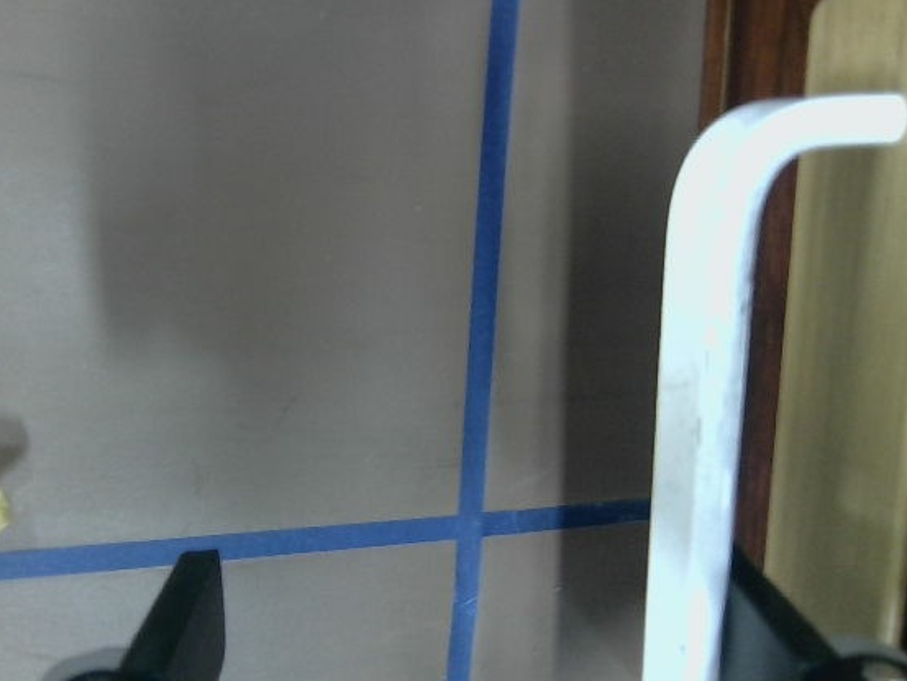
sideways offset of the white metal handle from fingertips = 55 mm right
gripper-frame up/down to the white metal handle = 82 mm up
